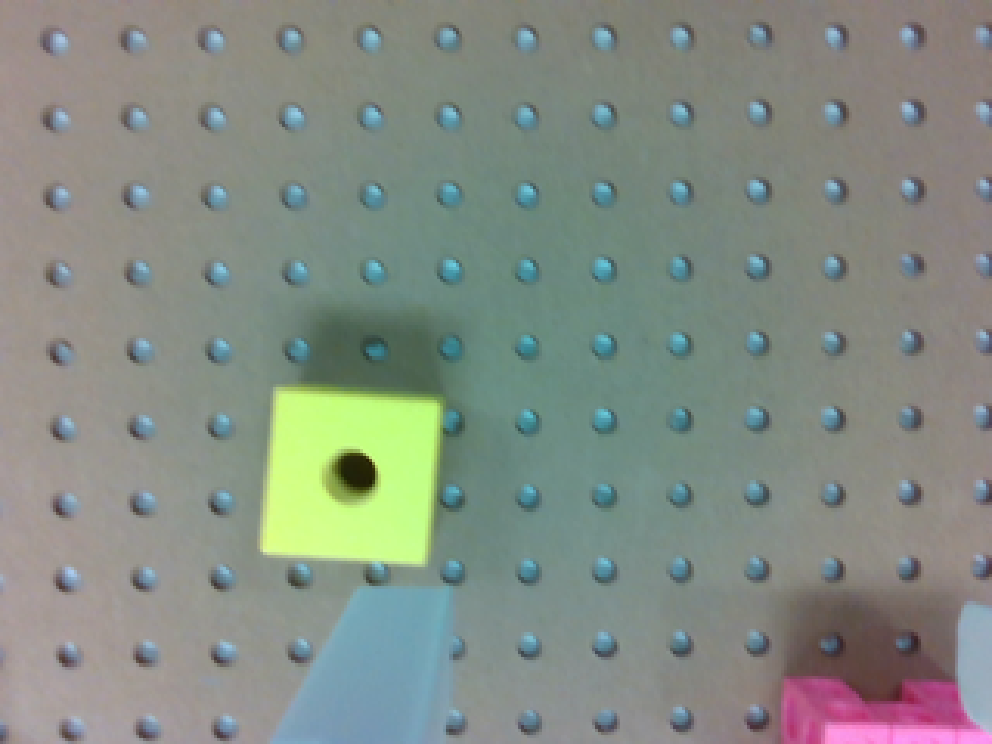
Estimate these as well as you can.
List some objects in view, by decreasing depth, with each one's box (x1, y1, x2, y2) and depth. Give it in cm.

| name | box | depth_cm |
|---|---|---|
| pink block | [902, 679, 992, 744] | 30.9 |
| yellow block | [260, 388, 443, 564] | 30.5 |
| pink block | [781, 679, 890, 744] | 29.1 |

